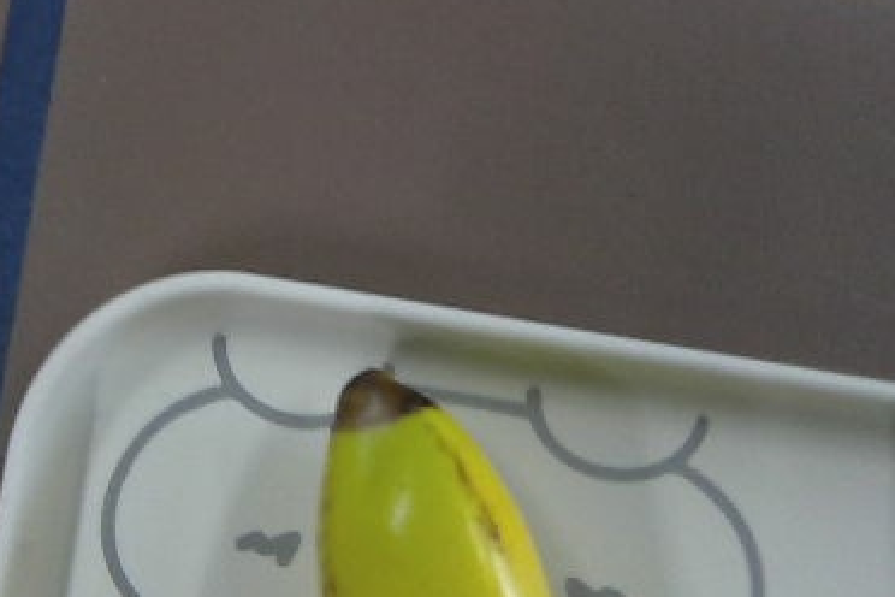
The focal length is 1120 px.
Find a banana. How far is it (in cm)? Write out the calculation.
Location: (436, 595)
Edges: (321, 554), (530, 539)
Apparent span = √((530 − 321)² + (554 − 539)²) = 210 px
Actual span ≈ 3.1 cm
Depth = focal length × actual span ÷ apparent span = 1120 × 3.1 ÷ 210 = 16.5 cm
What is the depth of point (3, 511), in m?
0.18
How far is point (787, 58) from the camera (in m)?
0.20
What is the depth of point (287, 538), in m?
0.19
